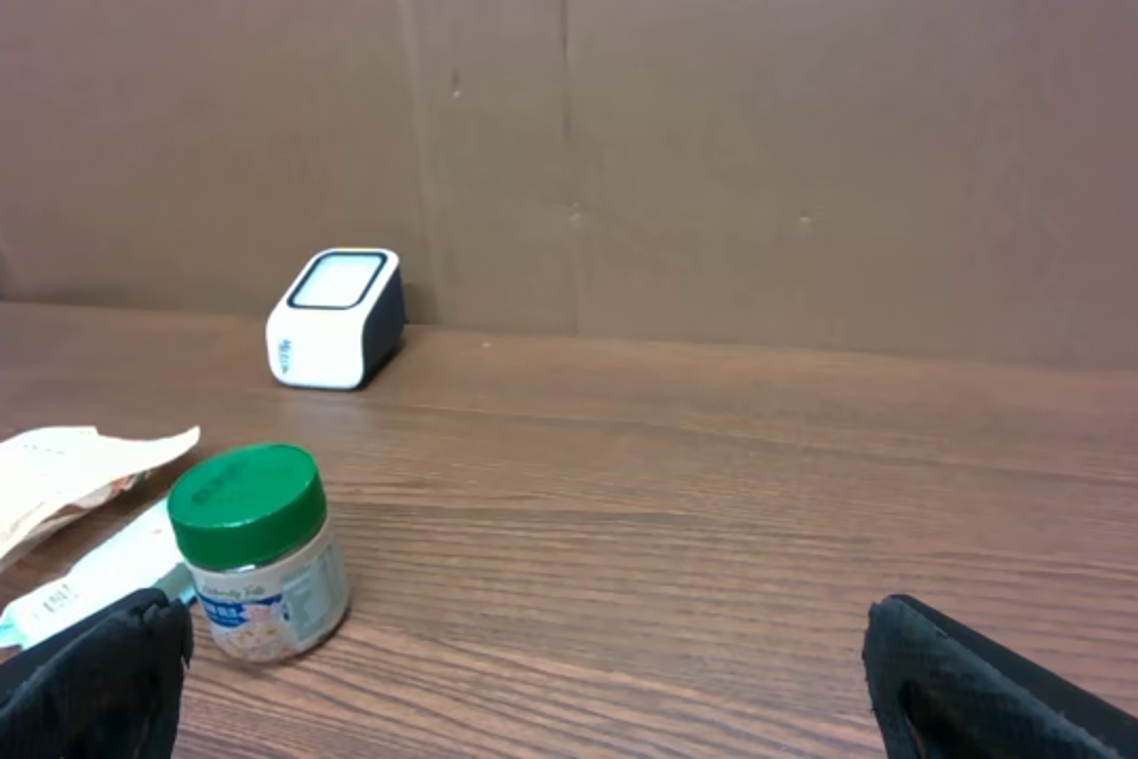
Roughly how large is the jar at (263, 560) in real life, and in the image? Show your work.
Physical size: about 9.9 cm
Edges: (231, 451), (290, 653)
Size in pixels = sqrt((290 - 231)^2 + (653 - 451)^2) = 210 px
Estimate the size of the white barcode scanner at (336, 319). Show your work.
Physical size: about 11.4 cm
Edges: (268, 319), (403, 319)
Size in pixels = 403 - 268 = 135 px
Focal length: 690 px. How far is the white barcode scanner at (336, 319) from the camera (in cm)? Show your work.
Distance = focal length * physical size / size in pixels = 690 * 11.4 / 135 = 58.3 cm
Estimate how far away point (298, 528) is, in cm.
30.1
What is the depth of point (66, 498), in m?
0.398
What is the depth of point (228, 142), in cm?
68.8
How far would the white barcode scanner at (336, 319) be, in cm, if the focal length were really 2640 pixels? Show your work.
Distance = focal length * physical size / size in pixels = 2640 * 11.4 / 135 = 222.9 cm
